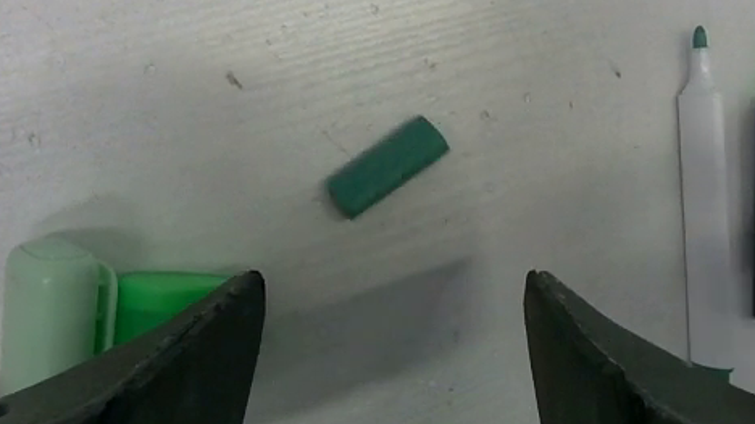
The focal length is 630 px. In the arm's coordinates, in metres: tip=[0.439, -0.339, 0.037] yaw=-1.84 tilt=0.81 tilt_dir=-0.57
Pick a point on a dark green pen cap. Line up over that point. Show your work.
Dark green pen cap: pixel (386, 166)
Where the gripper would land: (383, 266)
Gap right in the image ~ 0.000 m
Gap up in the image ~ 0.026 m
Image right, in the arm's axes = (cos(yaw), sin(yaw)) = (cos(-1.84), sin(-1.84)) = (-0.266, -0.964)
Image up, in the arm's axes = (-sin(yaw), cos(yaw)) = (0.964, -0.266)
Move = gap right * image right + gap up * image up = 0.000 * (-0.266, -0.964) + 0.026 * (0.964, -0.266) = (0.025, -0.007) m
Goal = tip + move = (0.439, -0.339) + (0.025, -0.007) = (0.464, -0.346) m
Length of the move = sqrt(0.025**2 + (-0.007)**2) = 0.026 m
Lined up to begin with (within 0.02 m)? 0.026 >= 0.02, so no
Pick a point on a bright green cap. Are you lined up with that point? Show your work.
Bright green cap: pixel (162, 295)
Where the gripper would land: (383, 266)
Gap right in the image ~ -0.053 m
Gap up in the image ~ -0.001 m
Image right, in the arm's axes = (cos(yaw), sin(yaw)) = (cos(-1.84), sin(-1.84)) = (-0.266, -0.964)
Image up, in the arm's axes = (-sin(yaw), cos(yaw)) = (0.964, -0.266)
Move = gap right * image right + gap up * image up = -0.053 * (-0.266, -0.964) + (-0.001) * (0.964, -0.266) = (0.013, 0.051) m
Goal = tip + move = (0.439, -0.339) + (0.013, 0.051) = (0.452, -0.288) m
Length of the move = sqrt(0.013**2 + 0.051**2) = 0.053 m
Lined up (within 0.02 m)? 0.053 >= 0.02, so no
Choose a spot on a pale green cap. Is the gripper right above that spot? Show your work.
Pale green cap: pixel (54, 311)
Where the gripper would land: (383, 266)
Gap right in the image ~ -0.072 m
Gap up in the image ~ -0.001 m
Image right, in the arm's axes = (cos(yaw), sin(yaw)) = (cos(-1.84), sin(-1.84)) = (-0.266, -0.964)
Image up, in the arm's axes = (-sin(yaw), cos(yaw)) = (0.964, -0.266)
Move = gap right * image right + gap up * image up = -0.072 * (-0.266, -0.964) + (-0.001) * (0.964, -0.266) = (0.018, 0.070) m
Goal = tip + move = (0.439, -0.339) + (0.018, 0.070) = (0.457, -0.269) m
Length of the move = sqrt(0.018**2 + 0.070**2) = 0.072 m
Lined up (within 0.02 m)? 0.072 >= 0.02, so no
